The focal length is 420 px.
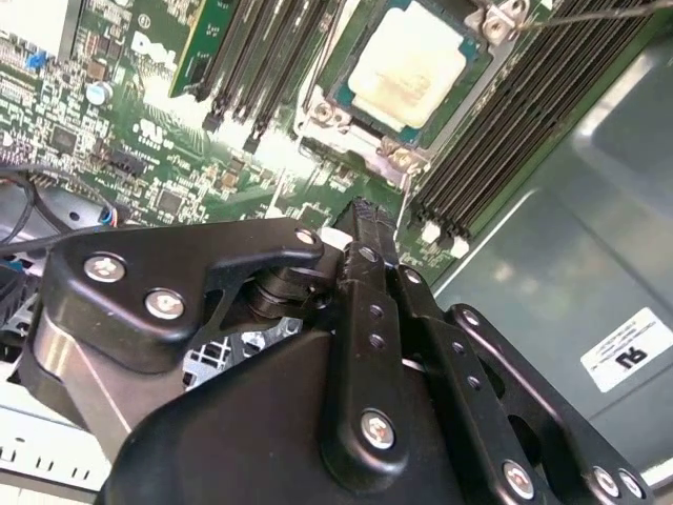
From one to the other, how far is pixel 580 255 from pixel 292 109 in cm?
14.6

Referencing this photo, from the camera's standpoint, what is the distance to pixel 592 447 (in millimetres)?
86

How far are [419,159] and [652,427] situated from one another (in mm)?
145

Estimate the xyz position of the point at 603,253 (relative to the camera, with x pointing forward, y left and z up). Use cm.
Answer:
(16.8, -10.9, -0.1)

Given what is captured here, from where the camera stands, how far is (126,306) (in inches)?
2.56

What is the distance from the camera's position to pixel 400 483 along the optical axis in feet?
0.206

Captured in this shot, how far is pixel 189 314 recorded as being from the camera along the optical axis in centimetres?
7.1

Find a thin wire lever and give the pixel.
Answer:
(588, 14)

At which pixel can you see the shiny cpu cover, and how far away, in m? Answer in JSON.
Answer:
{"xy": [407, 68], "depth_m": 0.186}

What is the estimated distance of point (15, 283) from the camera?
0.636 feet

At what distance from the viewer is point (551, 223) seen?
0.657 ft

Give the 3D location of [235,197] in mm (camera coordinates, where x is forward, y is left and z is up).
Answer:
(229, 55, 29)

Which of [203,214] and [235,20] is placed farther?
[203,214]

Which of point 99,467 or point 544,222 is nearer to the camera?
point 544,222

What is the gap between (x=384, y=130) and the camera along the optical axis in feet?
0.674

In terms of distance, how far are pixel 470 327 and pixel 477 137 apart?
13.1cm

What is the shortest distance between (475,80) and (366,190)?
0.076 metres

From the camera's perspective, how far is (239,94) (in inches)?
7.69

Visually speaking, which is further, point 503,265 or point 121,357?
point 503,265
